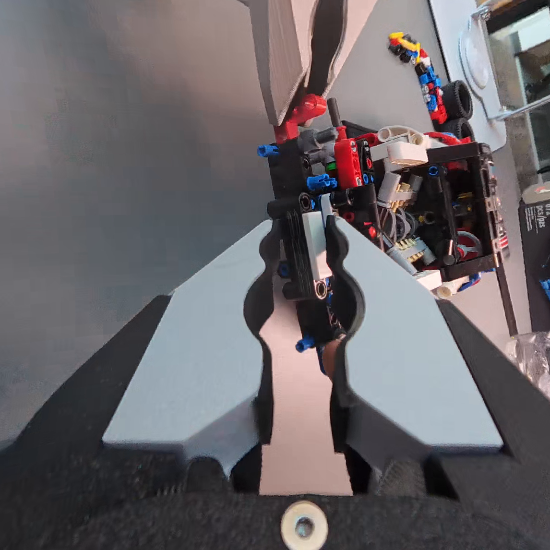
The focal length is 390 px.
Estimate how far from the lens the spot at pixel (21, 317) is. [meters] It's about 0.147 meters away.
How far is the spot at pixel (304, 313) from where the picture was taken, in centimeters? 15.9 centimeters, roughly.
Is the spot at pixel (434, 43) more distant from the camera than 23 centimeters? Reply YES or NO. YES
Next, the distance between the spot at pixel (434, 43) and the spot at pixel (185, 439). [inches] Approximately 19.0 inches.
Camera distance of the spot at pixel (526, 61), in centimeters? 320.1 centimeters, roughly.
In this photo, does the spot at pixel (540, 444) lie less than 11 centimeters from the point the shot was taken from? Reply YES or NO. YES
